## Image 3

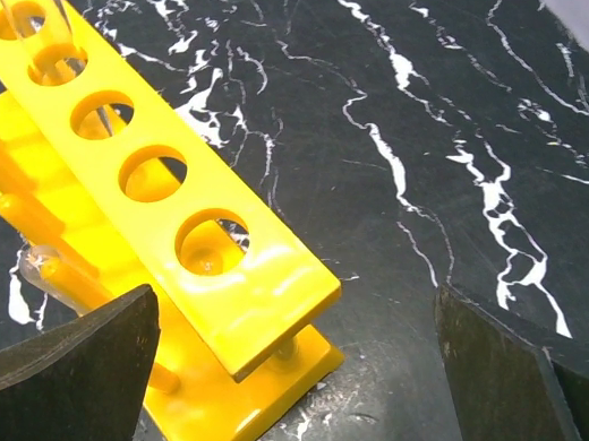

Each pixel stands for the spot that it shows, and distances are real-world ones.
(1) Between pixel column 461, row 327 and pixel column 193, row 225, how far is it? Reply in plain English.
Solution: From pixel column 193, row 225 to pixel column 461, row 327 it is 3.1 in.
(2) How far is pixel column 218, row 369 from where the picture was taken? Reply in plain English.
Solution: From the viewpoint of this photo, pixel column 218, row 369 is 7.8 in away.
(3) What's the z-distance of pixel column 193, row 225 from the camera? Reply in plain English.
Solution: Looking through the camera, pixel column 193, row 225 is about 5.7 in away.
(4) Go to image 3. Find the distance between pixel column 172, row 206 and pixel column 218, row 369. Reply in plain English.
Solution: The 3D distance between pixel column 172, row 206 and pixel column 218, row 369 comes to 3.3 in.
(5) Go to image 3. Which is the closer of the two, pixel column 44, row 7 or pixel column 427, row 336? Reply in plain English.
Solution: Between pixel column 44, row 7 and pixel column 427, row 336, the one more in the foreground is pixel column 44, row 7.
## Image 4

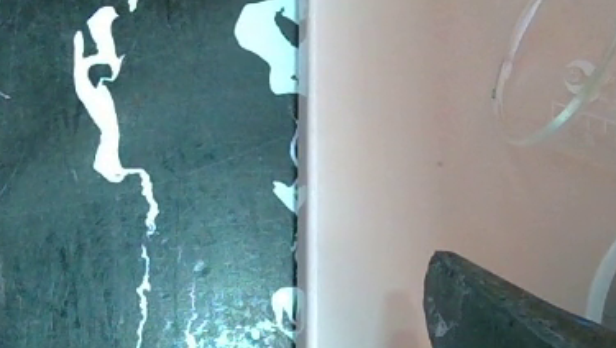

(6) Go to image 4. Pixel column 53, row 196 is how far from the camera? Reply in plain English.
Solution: In camera coordinates, pixel column 53, row 196 has a depth of 6.9 in.
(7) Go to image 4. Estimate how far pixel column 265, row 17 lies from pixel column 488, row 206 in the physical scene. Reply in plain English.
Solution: The straight-line distance between pixel column 488, row 206 and pixel column 265, row 17 is 3.2 in.
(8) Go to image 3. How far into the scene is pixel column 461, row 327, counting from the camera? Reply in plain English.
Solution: Pixel column 461, row 327 is at a depth of 4.8 in.
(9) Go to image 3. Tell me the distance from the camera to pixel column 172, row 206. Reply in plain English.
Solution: Pixel column 172, row 206 sits 5.7 in from the camera.
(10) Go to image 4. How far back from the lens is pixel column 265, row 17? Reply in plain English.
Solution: The range from the camera to pixel column 265, row 17 is 8.0 in.
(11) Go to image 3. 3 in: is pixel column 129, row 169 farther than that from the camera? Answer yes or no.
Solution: Yes.
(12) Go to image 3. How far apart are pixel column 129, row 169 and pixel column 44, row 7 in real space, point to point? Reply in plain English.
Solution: A string stretched from pixel column 129, row 169 to pixel column 44, row 7 would measure 2.6 in.
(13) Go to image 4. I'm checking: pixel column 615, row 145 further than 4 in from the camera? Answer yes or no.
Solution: Yes.
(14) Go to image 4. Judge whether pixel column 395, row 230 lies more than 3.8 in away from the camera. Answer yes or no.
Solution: Yes.
